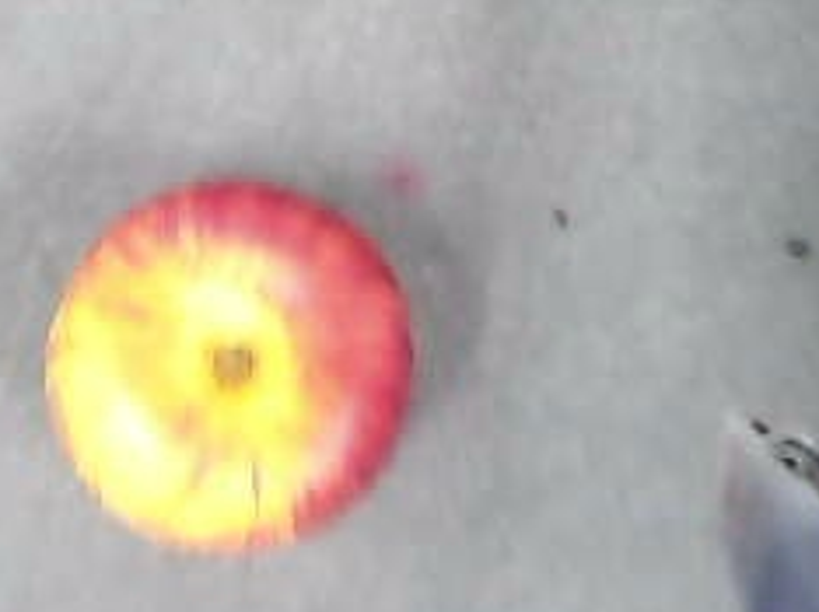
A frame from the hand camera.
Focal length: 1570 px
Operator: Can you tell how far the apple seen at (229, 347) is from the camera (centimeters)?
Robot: 29.2 centimeters
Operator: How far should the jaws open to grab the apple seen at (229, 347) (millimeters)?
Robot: 68 millimeters
